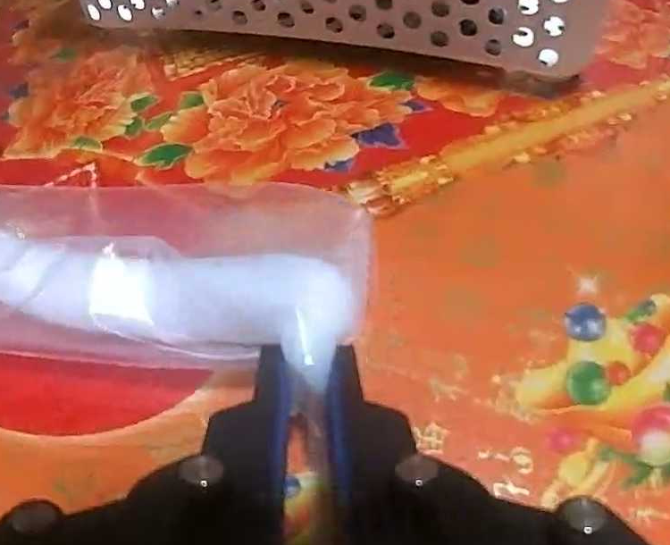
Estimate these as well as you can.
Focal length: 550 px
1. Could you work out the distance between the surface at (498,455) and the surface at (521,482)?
0.009 m
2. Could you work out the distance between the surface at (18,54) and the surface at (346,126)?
0.220 m
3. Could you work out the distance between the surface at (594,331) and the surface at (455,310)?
0.043 m
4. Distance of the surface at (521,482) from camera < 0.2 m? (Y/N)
Y
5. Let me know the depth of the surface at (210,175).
0.194 m
